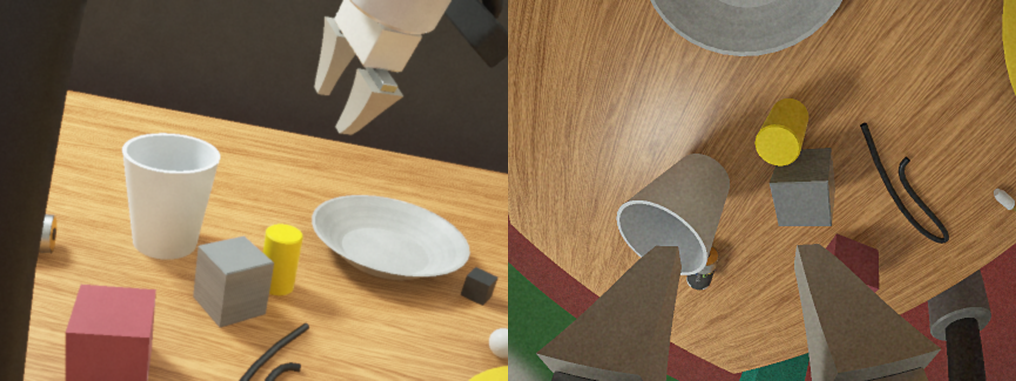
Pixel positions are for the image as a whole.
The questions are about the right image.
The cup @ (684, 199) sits 22 cm from the camera.
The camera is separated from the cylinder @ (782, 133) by 19 cm.
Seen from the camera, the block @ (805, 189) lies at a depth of 22 cm.
